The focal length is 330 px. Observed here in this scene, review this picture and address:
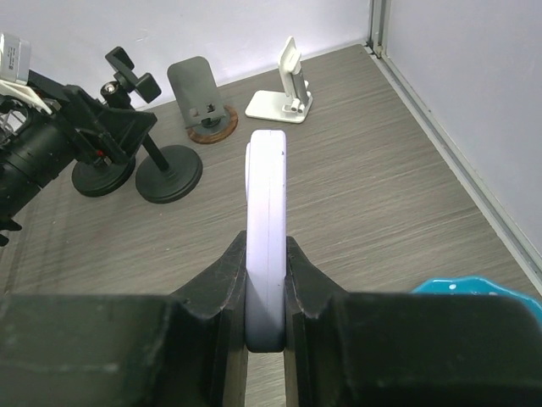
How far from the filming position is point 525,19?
1.116ft

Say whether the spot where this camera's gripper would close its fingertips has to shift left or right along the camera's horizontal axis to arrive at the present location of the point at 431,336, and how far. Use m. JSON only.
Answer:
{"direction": "right", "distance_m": 0.018}

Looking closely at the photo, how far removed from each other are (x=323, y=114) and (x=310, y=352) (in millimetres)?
540

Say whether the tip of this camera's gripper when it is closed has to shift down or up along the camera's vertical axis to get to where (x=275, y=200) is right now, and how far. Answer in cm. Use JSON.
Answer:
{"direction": "up", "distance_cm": 1.9}

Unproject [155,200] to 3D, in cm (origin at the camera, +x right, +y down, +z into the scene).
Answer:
(-18.1, -0.4, 51.2)

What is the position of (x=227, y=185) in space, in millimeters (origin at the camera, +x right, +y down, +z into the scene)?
(-70, -28, 513)

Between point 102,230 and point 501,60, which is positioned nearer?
point 501,60

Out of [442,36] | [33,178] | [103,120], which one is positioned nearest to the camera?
[33,178]

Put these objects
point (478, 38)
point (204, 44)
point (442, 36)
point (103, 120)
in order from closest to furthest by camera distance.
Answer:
point (103, 120) < point (478, 38) < point (442, 36) < point (204, 44)

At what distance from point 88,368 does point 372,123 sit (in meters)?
0.548

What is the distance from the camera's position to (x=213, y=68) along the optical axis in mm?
667

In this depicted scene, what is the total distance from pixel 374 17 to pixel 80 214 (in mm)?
640

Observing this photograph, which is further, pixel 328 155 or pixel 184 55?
pixel 184 55

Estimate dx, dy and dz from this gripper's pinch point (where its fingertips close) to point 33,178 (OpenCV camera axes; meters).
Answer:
(-0.241, -0.043, 0.185)

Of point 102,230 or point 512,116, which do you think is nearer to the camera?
point 512,116

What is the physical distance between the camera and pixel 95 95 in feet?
2.158

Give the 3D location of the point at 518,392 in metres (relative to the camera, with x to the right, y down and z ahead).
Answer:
(0.021, 0.016, 0.028)

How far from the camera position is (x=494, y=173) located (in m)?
0.454

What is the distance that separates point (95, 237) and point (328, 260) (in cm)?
35.2

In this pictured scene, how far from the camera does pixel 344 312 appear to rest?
3.3 cm

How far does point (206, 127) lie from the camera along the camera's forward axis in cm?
57.7

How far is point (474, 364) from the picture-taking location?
0.096ft

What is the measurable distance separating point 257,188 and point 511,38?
0.411 meters

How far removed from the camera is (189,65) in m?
0.501

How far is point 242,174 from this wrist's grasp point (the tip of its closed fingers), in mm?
378

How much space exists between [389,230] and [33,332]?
43.0 cm

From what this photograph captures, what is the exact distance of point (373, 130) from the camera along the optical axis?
0.520m
